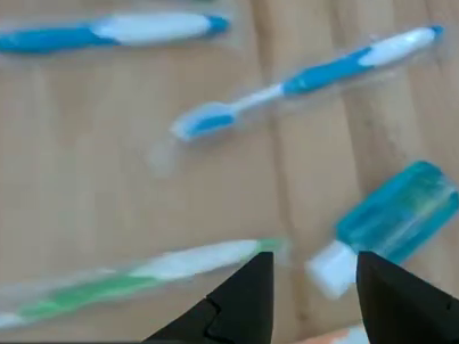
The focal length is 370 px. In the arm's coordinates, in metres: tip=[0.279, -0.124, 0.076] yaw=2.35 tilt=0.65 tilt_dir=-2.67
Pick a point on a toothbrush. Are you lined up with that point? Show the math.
Toothbrush: at (214, 115)
Where the gripper would land if lowered straight down: (264, 278)
Offset right in the image ≈ -0.029 m
Offset up in the image ≈ 0.080 m
Image right, in the arm's axes = (cos(yaw), sin(yaw)) = (cos(2.35), sin(2.35)) = (-0.703, 0.711)
Image up, in the arm's axes = (-sin(yaw), cos(yaw)) = (-0.711, -0.703)
Move = offset right · image right + offset up · image up = -0.029 · (-0.703, 0.711) + 0.080 · (-0.711, -0.703) = (-0.036, -0.077) m
Goal = tip + move = (0.279, -0.124) + (-0.036, -0.077) = (0.243, -0.201) m
Length of the move = √((-0.036)² + (-0.077)²) = 0.085 m
Lined up (within 0.02 m)? 0.085 ≥ 0.02, so no
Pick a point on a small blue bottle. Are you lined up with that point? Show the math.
Small blue bottle: at (404, 212)
Where the gripper would land if lowered straight down: (264, 278)
Offset right in the image ≈ 0.068 m
Offset up in the image ≈ 0.032 m
Image right, in the arm's axes = (cos(yaw), sin(yaw)) = (cos(2.35), sin(2.35)) = (-0.703, 0.711)
Image up, in the arm's axes = (-sin(yaw), cos(yaw)) = (-0.711, -0.703)
Move = offset right · image right + offset up · image up = 0.068 · (-0.703, 0.711) + 0.032 · (-0.711, -0.703) = (-0.071, 0.026) m
Goal = tip + move = (0.279, -0.124) + (-0.071, 0.026) = (0.208, -0.098) m
Length of the move = √((-0.071)² + 0.026²) = 0.076 m
Lined up (within 0.02 m)? 0.076 ≥ 0.02, so no
